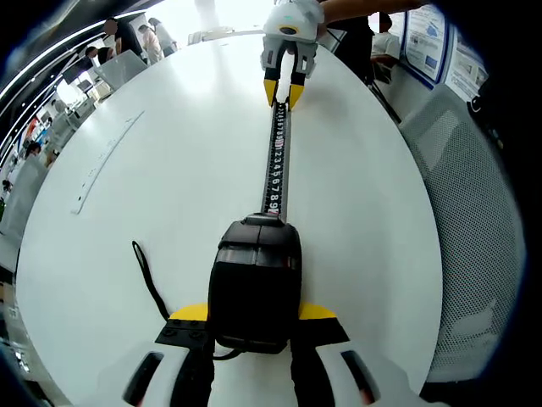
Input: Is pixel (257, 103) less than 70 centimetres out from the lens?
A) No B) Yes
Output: B
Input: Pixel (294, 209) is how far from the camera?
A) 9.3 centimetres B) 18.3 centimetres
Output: B
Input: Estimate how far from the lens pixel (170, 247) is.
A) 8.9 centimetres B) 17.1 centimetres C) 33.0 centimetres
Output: B
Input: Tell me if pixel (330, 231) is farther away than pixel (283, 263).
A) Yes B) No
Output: A
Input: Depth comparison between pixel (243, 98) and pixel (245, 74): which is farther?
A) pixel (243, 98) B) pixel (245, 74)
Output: B
